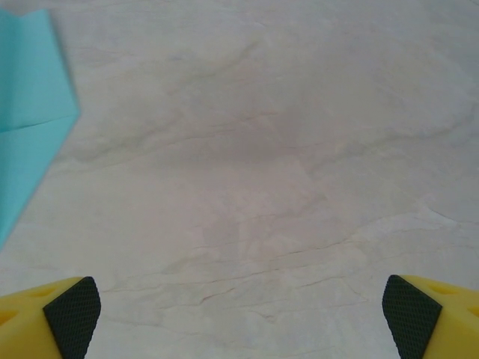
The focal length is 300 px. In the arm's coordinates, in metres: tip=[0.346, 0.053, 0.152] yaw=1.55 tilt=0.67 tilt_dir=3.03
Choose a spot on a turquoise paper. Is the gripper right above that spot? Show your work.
Turquoise paper: at (39, 108)
Where the gripper would land: (228, 263)
Gap right in the picture ≈ -0.157 m
Gap up in the picture ≈ 0.128 m
Picture right, in the arm's axes = (cos(yaw), sin(yaw)) = (cos(1.55), sin(1.55)) = (0.021, 1.000)
Picture up, in the arm's axes = (-sin(yaw), cos(yaw)) = (-1.000, 0.021)
Move = gap right × picture right + gap up × picture up = -0.157 × (0.021, 1.000) + 0.128 × (-1.000, 0.021) = (-0.131, -0.154) m
New position = tip + move = (0.346, 0.053) + (-0.131, -0.154) = (0.215, -0.101) m
Distance to move = √((-0.131)² + (-0.154)²) = 0.202 m
Lined up (within 0.02 m)? 0.202 ≥ 0.02, so no
